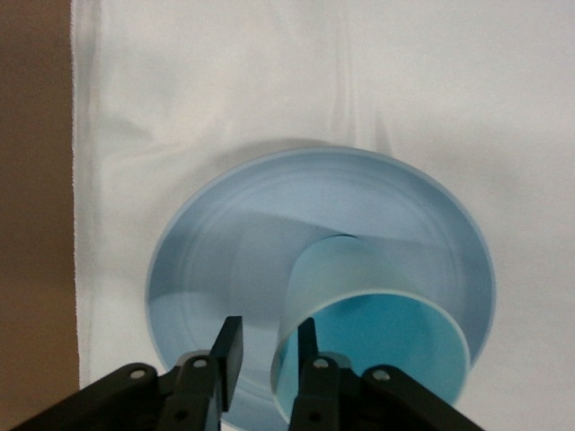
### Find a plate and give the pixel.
<225, 251>

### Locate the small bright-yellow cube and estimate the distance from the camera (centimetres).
I can't find the small bright-yellow cube in this picture.

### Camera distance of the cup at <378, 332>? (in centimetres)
about 19.0 centimetres

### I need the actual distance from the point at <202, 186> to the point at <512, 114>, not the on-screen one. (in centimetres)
about 17.0 centimetres

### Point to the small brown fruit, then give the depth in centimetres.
I'd need a view that shows the small brown fruit, and this one doesn't.

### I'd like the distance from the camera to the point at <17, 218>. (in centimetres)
about 20.5 centimetres

